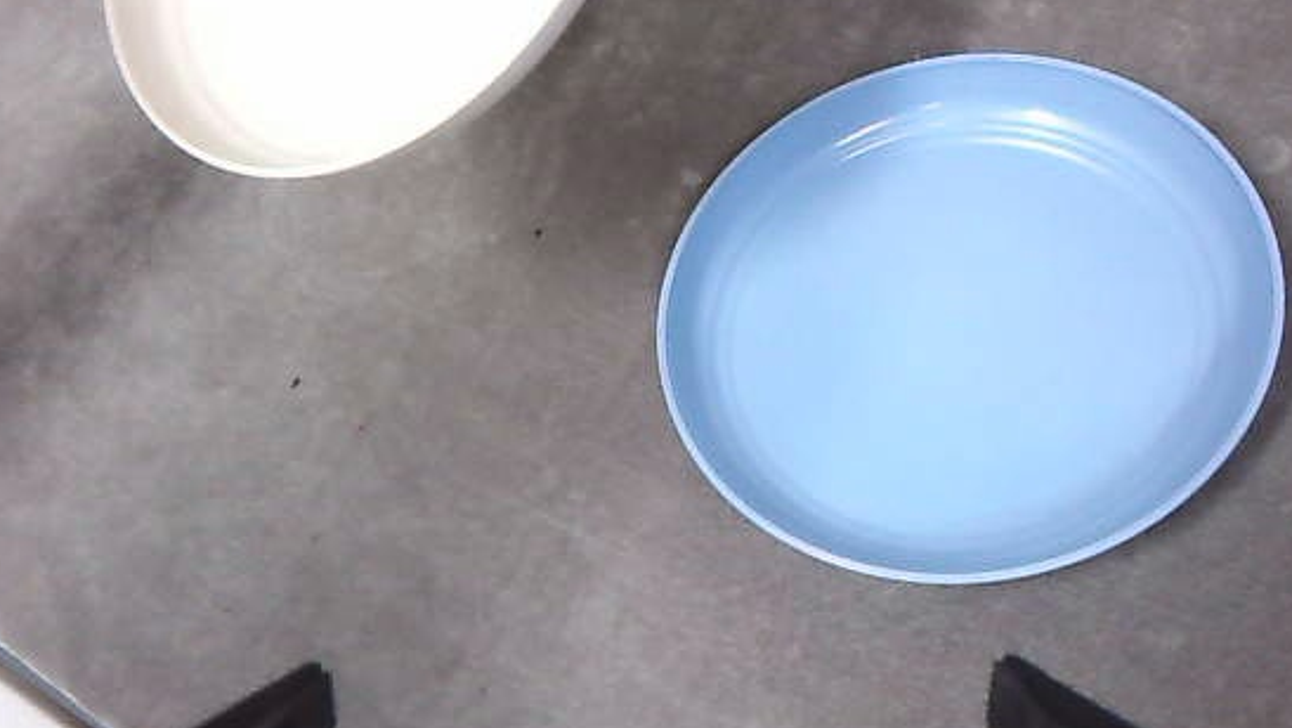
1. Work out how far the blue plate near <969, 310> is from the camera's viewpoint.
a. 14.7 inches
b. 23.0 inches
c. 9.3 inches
a
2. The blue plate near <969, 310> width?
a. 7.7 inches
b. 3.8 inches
a
